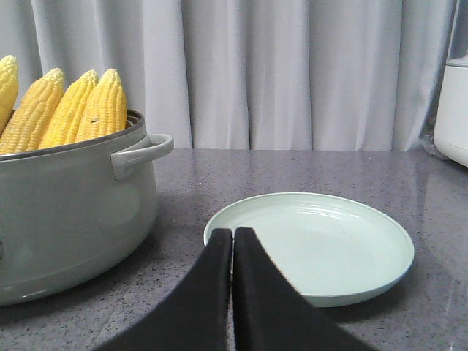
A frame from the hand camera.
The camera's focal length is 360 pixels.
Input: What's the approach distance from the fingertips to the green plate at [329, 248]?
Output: Projected onto the approach axis, the distance from the fingertips to the green plate at [329, 248] comes to 20.9 cm.
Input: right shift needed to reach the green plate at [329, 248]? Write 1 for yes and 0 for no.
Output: 1
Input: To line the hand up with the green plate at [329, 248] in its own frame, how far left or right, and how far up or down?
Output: The sideways and vertical offset from the gripper's axis to the green plate at [329, 248] is 9.8 cm right and 14.0 cm down.
